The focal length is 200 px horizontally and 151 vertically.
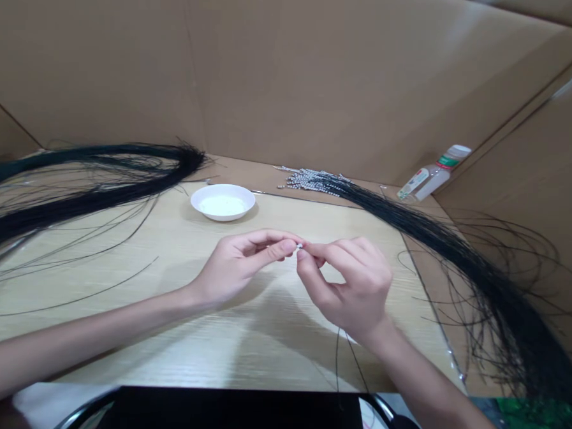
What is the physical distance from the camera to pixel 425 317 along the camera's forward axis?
30.8 centimetres

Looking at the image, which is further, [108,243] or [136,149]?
[136,149]

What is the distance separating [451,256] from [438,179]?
26.7 centimetres

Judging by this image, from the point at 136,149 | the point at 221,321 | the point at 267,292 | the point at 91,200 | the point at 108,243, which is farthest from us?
the point at 136,149

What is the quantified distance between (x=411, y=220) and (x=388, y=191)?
0.159m

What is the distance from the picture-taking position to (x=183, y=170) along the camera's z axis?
0.500m

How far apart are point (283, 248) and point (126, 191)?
0.413 m

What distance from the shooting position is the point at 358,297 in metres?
0.153

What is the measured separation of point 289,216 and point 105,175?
0.411 meters

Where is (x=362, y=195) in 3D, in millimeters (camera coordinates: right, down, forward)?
(209, -71, 541)

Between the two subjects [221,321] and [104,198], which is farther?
[104,198]

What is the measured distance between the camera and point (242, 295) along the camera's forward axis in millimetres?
297

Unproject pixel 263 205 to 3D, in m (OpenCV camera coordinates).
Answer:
(-0.052, -0.027, 0.468)

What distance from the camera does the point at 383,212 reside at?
1.662 ft

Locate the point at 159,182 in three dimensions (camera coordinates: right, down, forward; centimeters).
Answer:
(-28.2, -9.6, 46.3)

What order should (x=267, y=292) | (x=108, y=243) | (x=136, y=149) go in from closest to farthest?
(x=267, y=292) < (x=108, y=243) < (x=136, y=149)

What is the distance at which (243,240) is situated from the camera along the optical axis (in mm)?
206

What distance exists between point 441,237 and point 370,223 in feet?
0.571

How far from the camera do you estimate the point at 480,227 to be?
17.59 inches

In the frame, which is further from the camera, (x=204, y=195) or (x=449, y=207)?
(x=449, y=207)

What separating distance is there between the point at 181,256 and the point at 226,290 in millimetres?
195

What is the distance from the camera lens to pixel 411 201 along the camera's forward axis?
0.575 meters

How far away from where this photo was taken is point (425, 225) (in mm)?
489
